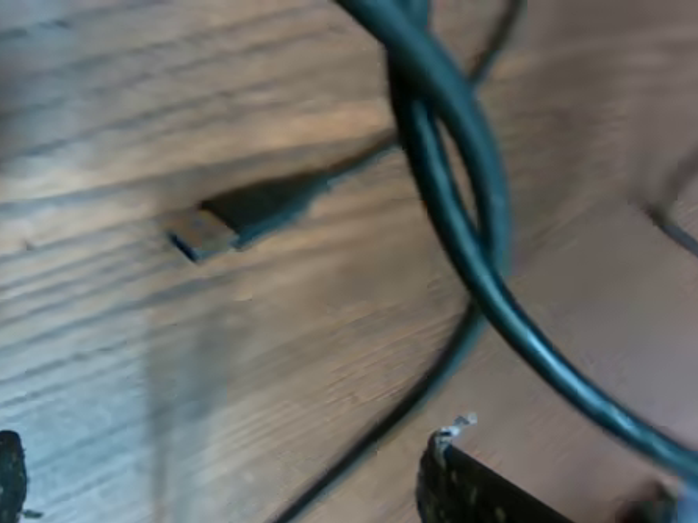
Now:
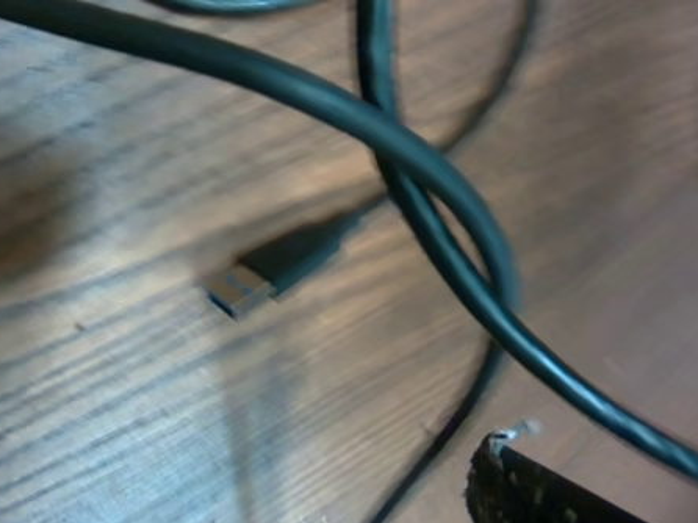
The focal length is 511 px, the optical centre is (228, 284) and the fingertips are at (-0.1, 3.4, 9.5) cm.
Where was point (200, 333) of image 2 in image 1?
[153, 272]
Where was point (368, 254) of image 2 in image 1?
[327, 218]
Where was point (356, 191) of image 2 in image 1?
[327, 151]
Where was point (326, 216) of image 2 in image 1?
[294, 173]
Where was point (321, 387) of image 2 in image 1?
[264, 344]
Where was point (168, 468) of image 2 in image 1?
[102, 407]
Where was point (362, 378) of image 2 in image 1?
[304, 340]
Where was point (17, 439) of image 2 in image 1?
out of view
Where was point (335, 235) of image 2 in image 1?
[303, 193]
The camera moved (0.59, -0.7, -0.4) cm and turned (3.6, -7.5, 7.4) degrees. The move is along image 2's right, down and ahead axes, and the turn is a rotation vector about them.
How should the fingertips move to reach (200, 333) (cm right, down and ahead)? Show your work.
Match in image 1: (153, 272)
Lens distortion: small
Without the rotation = (153, 272) rotated by (-3.6, 7.5, -7.4) degrees = (221, 309)
Shift in y = 309 − 333 = -24 px
Pixels from centre = 309 − 284 = 25 px
Depth = (focal length × move down − pixels from centre × move ahead) ÷ shift = (511 × (-0.7) − 25 × (-0.4)) ÷ (-24) = (-357.7 − (-10)) ÷ (-24) = -347.7 ÷ (-24) = 14.5 cm
Right of the camera = (x − centre x) × depth ÷ focal length = (200 − 228) × 14.5 ÷ 511 = -0.8 cm
Down from the camera = (y − centre y) × depth ÷ focal length = (333 − 284) × 14.5 ÷ 511 = 1.4 cm
Offset = (right, down, depth) − fingertips = (-0.8, 1.4, 14.5) − (-0.1, 3.4, 9.5) = (-0.7, -2.0, 5.0) cm
Would the fingertips close on that exact spot? no
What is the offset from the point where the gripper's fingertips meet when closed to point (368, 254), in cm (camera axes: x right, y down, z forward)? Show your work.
Match in image 1: (327, 218)
Lens distortion: small
Without the rotation = (327, 218) rotated by (-3.6, 7.5, -7.4) degrees = (390, 232)
Shift in x = 390 − 368 = 22 px
Pixels from centre = 390 − 228 = 162 px
Depth = (focal length × move right − pixels from centre × move ahead) ÷ shift = (511 × 0.59 − 162 × (-0.4)) ÷ 22 = (301.49 − (-64.8)) ÷ 22 = 366.29 ÷ 22 = 16.6 cm
Right of the camera = (x − centre x) × depth ÷ focal length = (368 − 228) × 16.6 ÷ 511 = 4.5 cm
Down from the camera = (y − centre y) × depth ÷ focal length = (254 − 284) × 16.6 ÷ 511 = -1.0 cm
Offset = (right, down, depth) − fingertips = (4.5, -1.0, 16.6) − (-0.1, 3.4, 9.5) = (4.6, -4.4, 7.1) cm
Would the fingertips close on that exact spot? no
